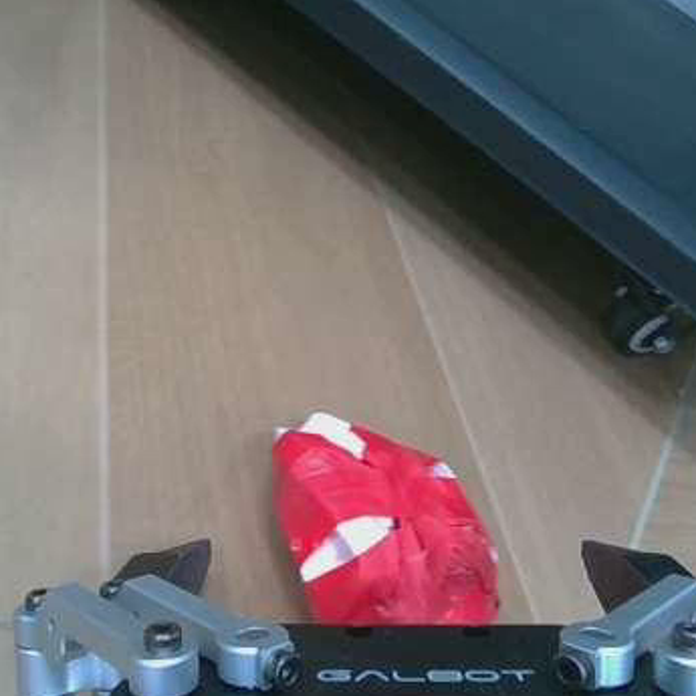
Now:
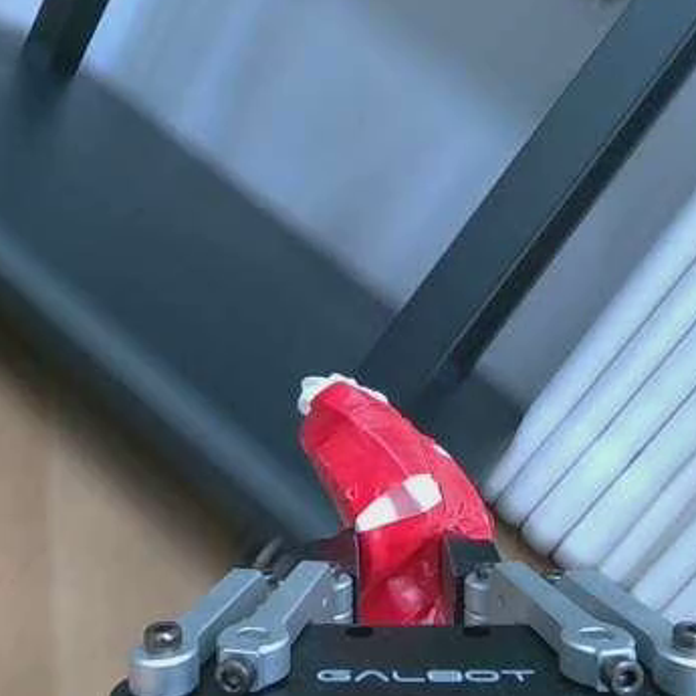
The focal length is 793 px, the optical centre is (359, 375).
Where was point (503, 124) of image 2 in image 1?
out of view
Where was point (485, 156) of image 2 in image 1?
out of view
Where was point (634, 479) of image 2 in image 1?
out of view
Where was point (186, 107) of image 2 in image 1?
out of view
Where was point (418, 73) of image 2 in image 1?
out of view
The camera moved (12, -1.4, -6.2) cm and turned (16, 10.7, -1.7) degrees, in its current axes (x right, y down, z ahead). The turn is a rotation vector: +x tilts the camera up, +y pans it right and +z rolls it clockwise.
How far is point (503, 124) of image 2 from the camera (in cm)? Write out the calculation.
Match in image 1: out of view, so can't triangulate
Depth ≈ 74.2 cm
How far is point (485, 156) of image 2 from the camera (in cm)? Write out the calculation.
Match in image 1: out of view, so can't triangulate
Depth ≈ 75.3 cm
